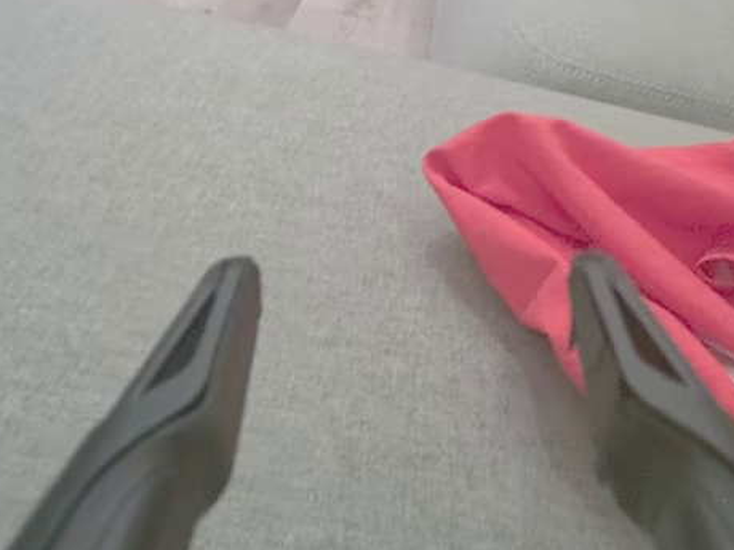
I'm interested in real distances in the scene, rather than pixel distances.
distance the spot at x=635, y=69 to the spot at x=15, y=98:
18.8 in
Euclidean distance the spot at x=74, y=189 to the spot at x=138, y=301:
2.3 in
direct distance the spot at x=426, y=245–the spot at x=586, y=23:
17.9 in
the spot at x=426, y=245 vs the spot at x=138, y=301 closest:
The spot at x=138, y=301
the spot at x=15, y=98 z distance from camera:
12.2 in
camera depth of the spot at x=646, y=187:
9.6 in
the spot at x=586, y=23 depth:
25.5 in
